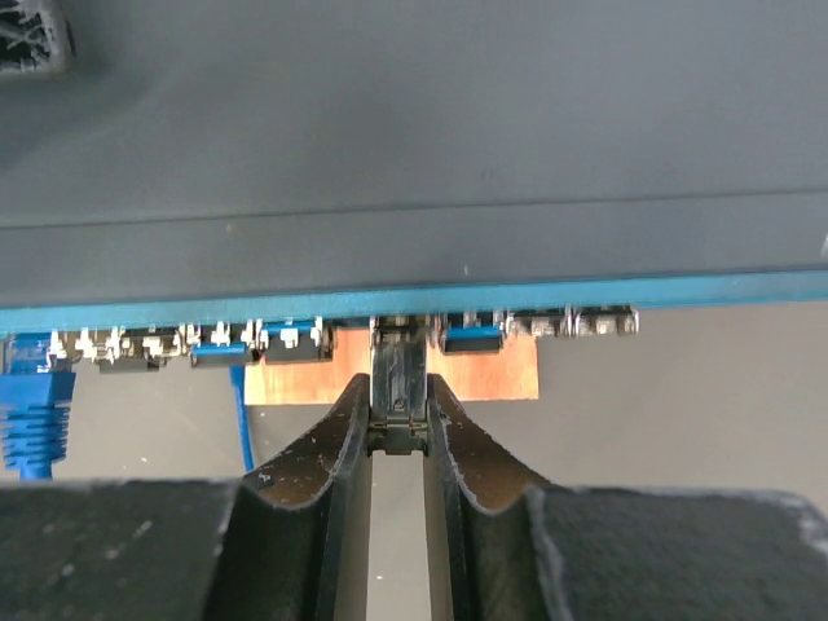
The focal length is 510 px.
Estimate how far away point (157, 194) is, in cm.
9.9
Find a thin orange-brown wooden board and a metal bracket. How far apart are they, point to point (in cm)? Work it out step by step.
Thin orange-brown wooden board: at (505, 375), depth ~ 39.1 cm
Metal bracket: at (397, 427), depth ~ 12.1 cm
Difference in the image plane ~ 7.7 cm
Depth difference = 39.1 - 12.1 = 27.0 cm
Straight-line distance = sqrt(difference in the image plane**2 + depth difference**2) = sqrt(7.7**2 + 27.0**2) = 28.1 cm
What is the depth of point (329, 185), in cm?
10.0
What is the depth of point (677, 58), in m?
0.104
